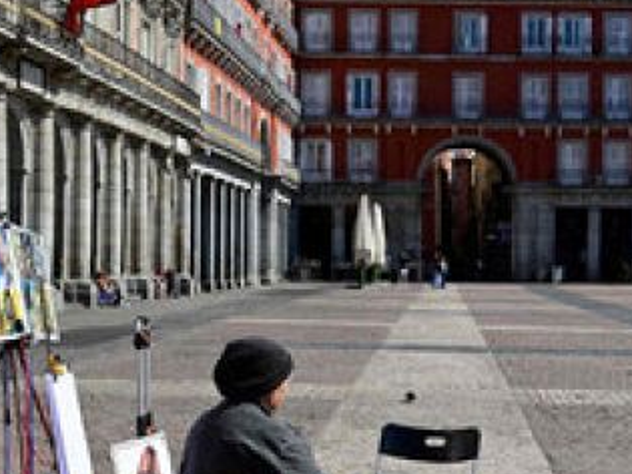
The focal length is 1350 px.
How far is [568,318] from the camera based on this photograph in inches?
1161

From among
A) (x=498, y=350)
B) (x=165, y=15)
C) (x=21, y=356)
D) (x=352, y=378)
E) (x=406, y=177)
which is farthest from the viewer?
(x=406, y=177)

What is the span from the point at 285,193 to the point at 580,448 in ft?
172

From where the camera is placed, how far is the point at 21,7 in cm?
2616

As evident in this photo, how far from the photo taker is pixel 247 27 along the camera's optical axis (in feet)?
169

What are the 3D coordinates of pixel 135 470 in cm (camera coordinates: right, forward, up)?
(-73, 552, -95)

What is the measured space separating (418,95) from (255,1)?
15.4m

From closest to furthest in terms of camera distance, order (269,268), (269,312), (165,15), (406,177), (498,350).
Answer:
1. (498,350)
2. (269,312)
3. (165,15)
4. (269,268)
5. (406,177)

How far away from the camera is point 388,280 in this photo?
60.6 m

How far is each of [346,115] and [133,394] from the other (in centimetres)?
5360

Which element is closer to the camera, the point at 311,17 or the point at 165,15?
the point at 165,15

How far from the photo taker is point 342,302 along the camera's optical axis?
3658cm

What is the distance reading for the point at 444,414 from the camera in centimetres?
1231

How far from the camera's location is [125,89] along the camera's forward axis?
1280 inches

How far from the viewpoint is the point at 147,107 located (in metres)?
34.9

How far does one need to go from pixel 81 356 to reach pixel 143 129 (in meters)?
18.1

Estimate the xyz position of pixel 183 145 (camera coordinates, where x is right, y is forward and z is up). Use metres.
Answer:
(-3.79, 39.59, 2.63)

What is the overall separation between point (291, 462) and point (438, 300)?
116ft

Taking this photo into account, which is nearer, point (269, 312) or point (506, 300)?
point (269, 312)

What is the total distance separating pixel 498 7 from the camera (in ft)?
217

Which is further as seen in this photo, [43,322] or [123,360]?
[123,360]

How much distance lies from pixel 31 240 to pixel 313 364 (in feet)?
34.7

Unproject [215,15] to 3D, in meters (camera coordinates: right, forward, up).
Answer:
(-3.19, 44.19, 7.13)
